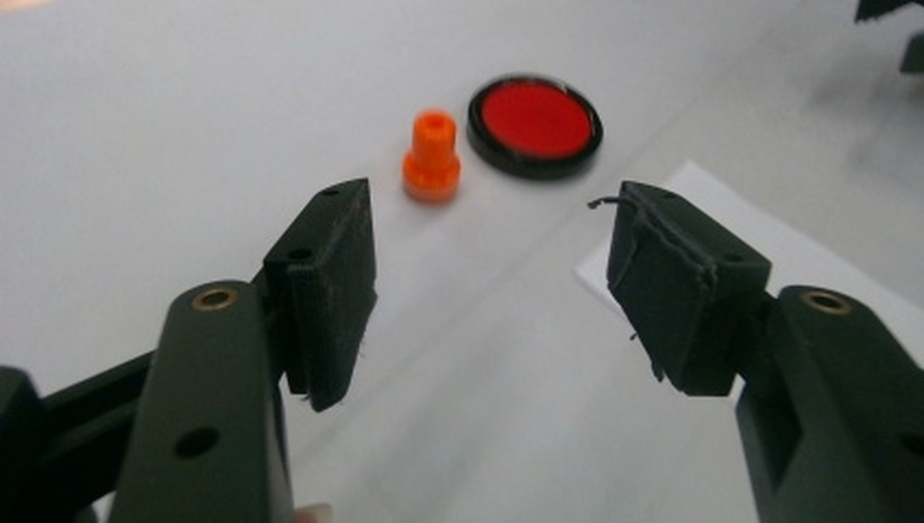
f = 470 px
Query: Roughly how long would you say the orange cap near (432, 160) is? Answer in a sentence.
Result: In the real world, the longest dimension of the orange cap near (432, 160) is about 3.9 centimetres.
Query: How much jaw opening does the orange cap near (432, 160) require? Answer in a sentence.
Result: A grasp on the orange cap near (432, 160) requires a jaw opening of about 2.2 centimetres.
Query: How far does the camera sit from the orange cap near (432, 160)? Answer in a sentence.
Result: The camera depth at the orange cap near (432, 160) is 20.0 centimetres.
